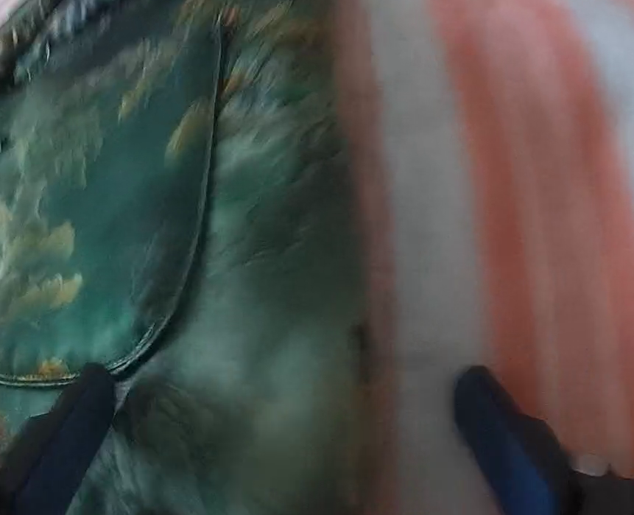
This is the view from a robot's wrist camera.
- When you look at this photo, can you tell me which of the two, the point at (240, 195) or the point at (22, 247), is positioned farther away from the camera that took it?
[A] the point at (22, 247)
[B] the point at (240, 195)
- A
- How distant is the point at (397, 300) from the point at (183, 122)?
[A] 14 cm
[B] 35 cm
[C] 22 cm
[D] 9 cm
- D
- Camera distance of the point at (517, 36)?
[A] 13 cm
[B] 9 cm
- A
